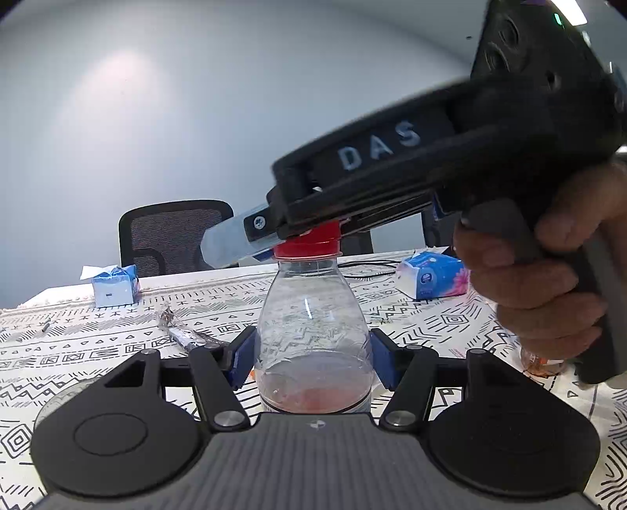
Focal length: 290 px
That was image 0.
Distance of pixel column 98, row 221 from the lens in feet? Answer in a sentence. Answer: From the lens, pixel column 98, row 221 is about 5.1 ft away.
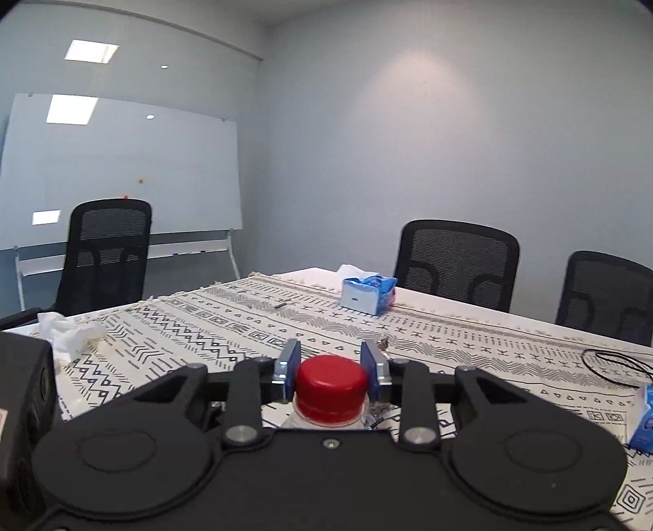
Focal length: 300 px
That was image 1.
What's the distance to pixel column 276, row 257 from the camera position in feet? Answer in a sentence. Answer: Looking through the camera, pixel column 276, row 257 is about 7.7 ft away.
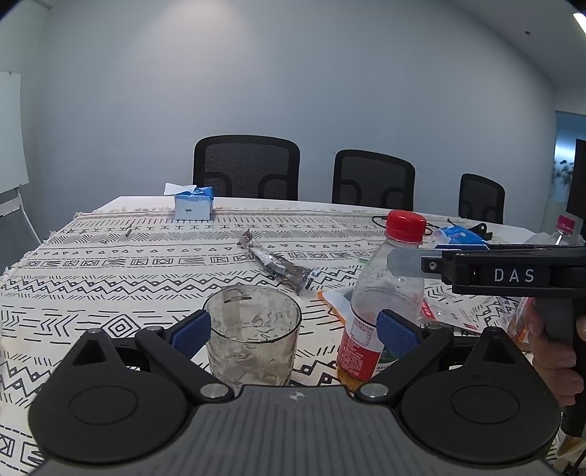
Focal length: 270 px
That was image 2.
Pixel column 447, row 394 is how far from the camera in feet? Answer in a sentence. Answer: The z-distance from the camera to pixel column 447, row 394 is 0.2 ft.
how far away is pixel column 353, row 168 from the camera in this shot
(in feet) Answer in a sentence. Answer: In this image, the depth of pixel column 353, row 168 is roughly 5.0 ft.
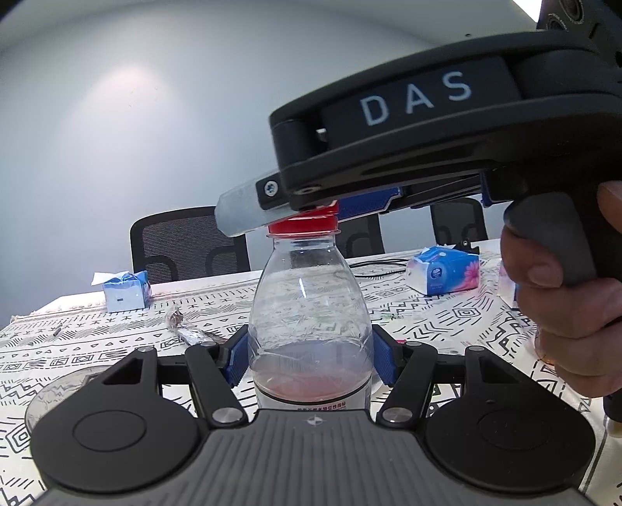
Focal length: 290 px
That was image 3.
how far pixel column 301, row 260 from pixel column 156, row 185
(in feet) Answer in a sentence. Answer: The real-world distance between pixel column 301, row 260 and pixel column 156, row 185 is approximately 5.8 ft.
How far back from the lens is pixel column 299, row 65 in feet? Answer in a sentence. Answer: The distance between the lens and pixel column 299, row 65 is 5.9 ft.
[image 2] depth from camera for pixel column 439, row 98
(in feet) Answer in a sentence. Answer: Pixel column 439, row 98 sits 5.7 ft from the camera.
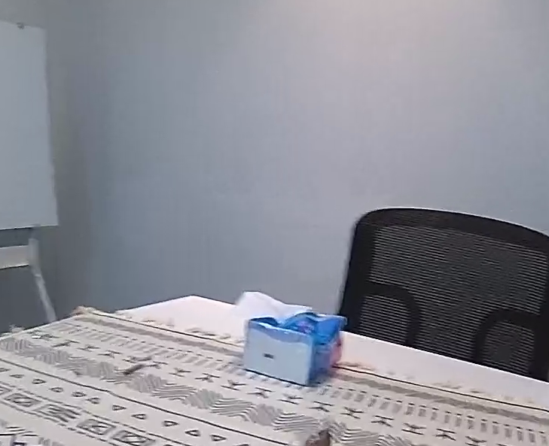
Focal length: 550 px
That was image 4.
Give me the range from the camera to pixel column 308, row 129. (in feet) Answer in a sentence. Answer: The camera depth at pixel column 308, row 129 is 6.5 ft.
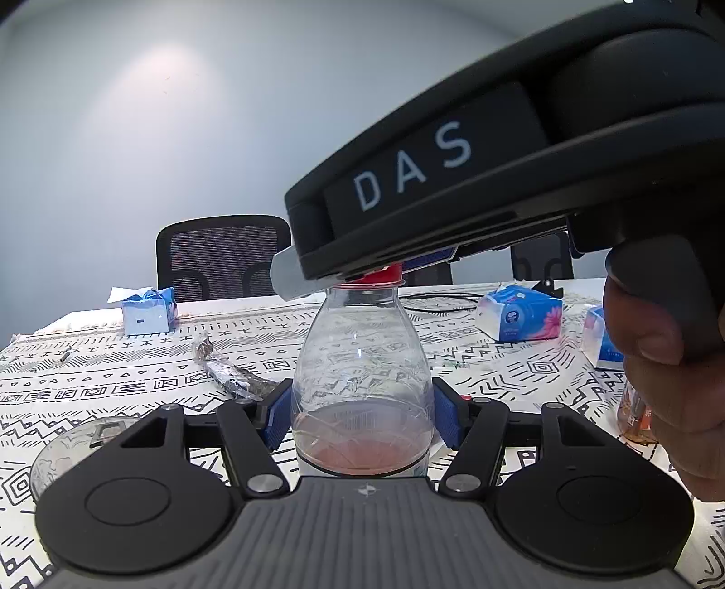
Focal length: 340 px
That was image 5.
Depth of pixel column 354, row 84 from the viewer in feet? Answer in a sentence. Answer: Looking through the camera, pixel column 354, row 84 is about 5.2 ft away.
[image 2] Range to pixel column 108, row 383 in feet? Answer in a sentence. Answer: Relative to the camera, pixel column 108, row 383 sits at a depth of 0.2 ft.
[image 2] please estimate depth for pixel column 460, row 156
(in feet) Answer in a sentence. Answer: Pixel column 460, row 156 sits 6.3 ft from the camera.
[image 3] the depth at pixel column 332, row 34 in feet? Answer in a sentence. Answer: The distance from the camera to pixel column 332, row 34 is 6.2 ft.
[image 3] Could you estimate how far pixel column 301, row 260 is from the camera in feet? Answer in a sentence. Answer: Pixel column 301, row 260 is at a depth of 0.4 ft.
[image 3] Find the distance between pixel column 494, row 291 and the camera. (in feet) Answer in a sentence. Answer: Along the camera's viewing axis, pixel column 494, row 291 is 1.6 ft out.
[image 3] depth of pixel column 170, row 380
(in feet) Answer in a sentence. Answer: Along the camera's viewing axis, pixel column 170, row 380 is 0.3 ft out.
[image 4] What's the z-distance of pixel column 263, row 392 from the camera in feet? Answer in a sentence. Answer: The camera depth at pixel column 263, row 392 is 2.2 ft.
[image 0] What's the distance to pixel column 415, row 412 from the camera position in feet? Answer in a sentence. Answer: As far as I can tell, pixel column 415, row 412 is 0.2 ft from the camera.
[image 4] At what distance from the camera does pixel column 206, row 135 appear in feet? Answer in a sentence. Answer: Along the camera's viewing axis, pixel column 206, row 135 is 7.0 ft out.
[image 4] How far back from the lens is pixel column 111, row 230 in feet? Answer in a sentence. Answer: Relative to the camera, pixel column 111, row 230 sits at a depth of 7.7 ft.
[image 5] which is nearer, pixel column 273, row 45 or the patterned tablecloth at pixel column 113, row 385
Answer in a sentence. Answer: Of the patterned tablecloth at pixel column 113, row 385 and pixel column 273, row 45, the one nearer the lens is the patterned tablecloth at pixel column 113, row 385.
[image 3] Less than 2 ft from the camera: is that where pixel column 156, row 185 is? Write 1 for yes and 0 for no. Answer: 0
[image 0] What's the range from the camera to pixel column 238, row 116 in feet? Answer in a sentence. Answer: As far as I can tell, pixel column 238, row 116 is 6.1 ft from the camera.
